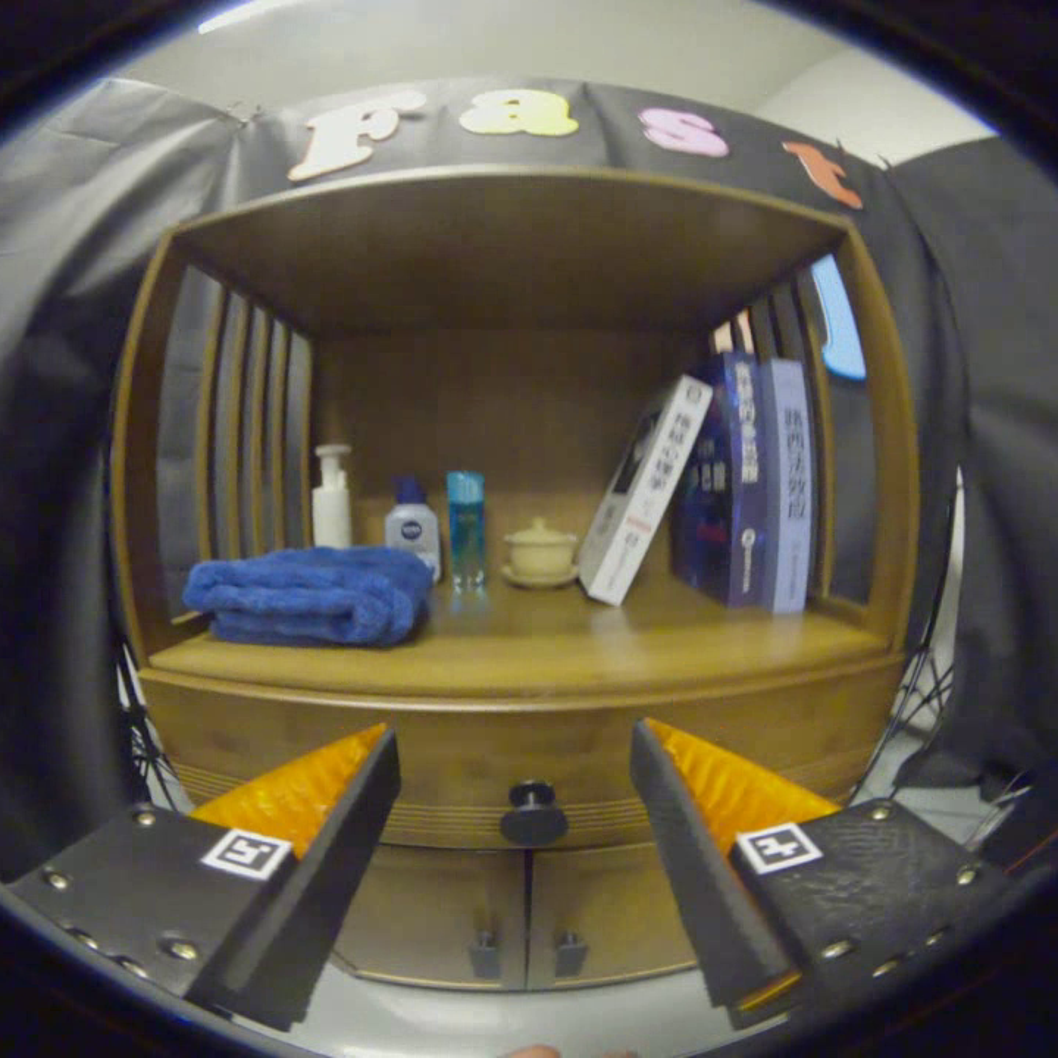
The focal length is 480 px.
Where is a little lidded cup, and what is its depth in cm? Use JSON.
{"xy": [542, 551], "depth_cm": 49.0}
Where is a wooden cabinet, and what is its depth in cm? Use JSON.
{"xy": [156, 441], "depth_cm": 27.0}
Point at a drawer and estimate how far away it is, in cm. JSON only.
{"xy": [523, 764], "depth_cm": 25.2}
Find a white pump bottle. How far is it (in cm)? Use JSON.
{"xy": [329, 500], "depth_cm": 50.3}
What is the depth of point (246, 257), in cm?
29.7
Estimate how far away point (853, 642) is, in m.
0.274
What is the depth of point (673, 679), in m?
0.256
